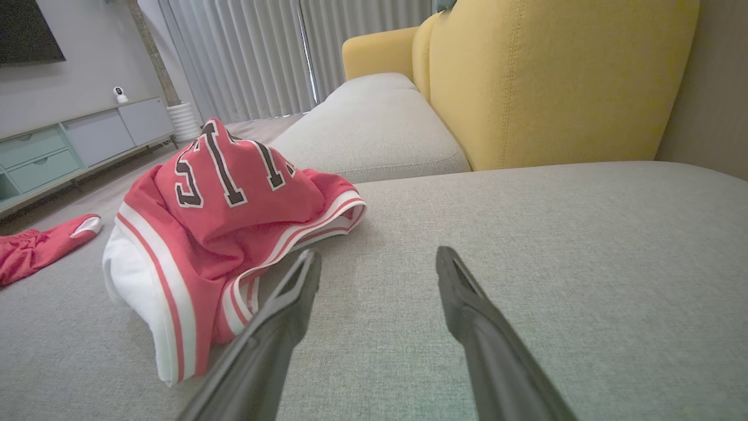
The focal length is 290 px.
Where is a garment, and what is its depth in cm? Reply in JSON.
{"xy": [222, 209], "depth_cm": 20.2}
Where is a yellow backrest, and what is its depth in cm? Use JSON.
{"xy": [549, 73], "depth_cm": 44.0}
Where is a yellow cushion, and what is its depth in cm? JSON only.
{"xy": [422, 40], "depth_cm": 154.3}
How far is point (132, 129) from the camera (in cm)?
232.0
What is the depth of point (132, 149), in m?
2.338
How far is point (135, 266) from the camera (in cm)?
19.1
